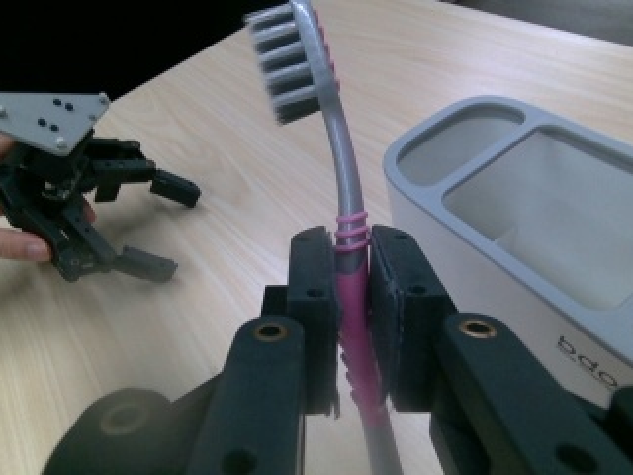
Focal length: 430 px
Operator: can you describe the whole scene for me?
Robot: a toothbrush is pinched upright between two black gripper fingers over a light wooden table. to the right is a white holder with a grey rim and separate compartments. on the left, a second black gripper with a grey metal plate is near someone's fingers.
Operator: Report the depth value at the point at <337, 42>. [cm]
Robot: 51.1 centimetres.
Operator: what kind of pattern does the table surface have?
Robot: light wood grain
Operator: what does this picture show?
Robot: a black gripper is holding a pink and grey toothbrush above a wooden table, with a white and grey compartment holder on the right and another gripper on the left.
